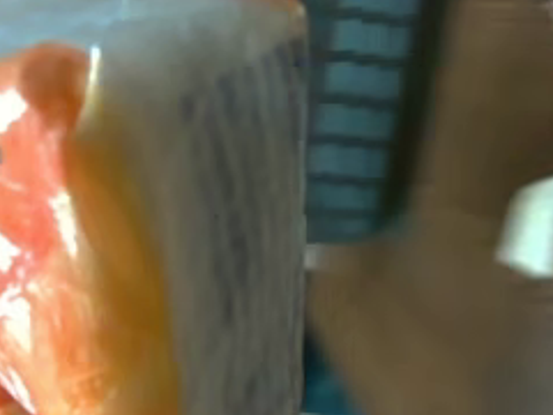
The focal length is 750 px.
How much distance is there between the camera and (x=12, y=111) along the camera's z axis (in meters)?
0.06

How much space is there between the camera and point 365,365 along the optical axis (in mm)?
785

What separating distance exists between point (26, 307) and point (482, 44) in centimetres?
61.6

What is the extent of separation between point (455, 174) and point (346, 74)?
0.13 meters

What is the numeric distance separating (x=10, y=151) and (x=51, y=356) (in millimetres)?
18

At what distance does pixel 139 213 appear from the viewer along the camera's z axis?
0.06 metres

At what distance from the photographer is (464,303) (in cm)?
60.3

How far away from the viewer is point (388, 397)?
0.72 meters

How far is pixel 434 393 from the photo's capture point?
632 millimetres

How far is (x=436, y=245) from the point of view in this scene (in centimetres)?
66.6

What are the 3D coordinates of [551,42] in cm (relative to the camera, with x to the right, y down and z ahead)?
(18.7, -11.2, 53.9)

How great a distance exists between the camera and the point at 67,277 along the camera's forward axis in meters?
0.06

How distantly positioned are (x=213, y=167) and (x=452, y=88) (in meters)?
0.64

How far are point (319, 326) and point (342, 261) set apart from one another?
104mm

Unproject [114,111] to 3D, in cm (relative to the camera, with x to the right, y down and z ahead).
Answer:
(-1.3, -0.7, 5.8)

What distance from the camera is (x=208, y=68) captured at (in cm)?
6.9

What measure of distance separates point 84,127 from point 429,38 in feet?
2.23

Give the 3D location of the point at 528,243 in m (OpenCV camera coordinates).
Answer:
(0.140, 0.021, 0.433)
